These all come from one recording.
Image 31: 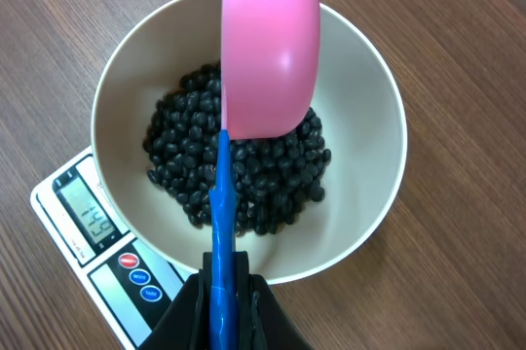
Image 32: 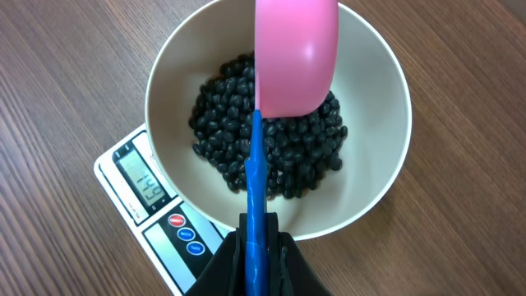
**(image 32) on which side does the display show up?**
left

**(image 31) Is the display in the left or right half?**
left

